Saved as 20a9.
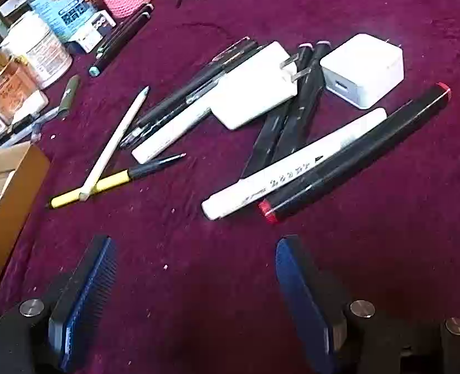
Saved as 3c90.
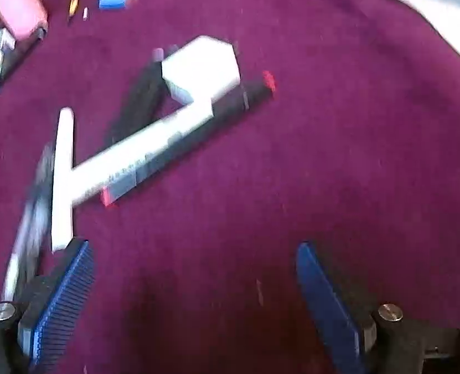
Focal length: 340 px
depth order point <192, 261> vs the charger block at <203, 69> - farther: The charger block at <203, 69>
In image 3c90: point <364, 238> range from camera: 16.9 centimetres
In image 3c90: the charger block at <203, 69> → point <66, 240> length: 16.2 centimetres
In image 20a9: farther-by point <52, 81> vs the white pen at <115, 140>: 18.4 centimetres
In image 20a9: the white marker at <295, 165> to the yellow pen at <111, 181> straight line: 14.8 centimetres
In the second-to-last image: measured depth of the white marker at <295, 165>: 18.7 centimetres
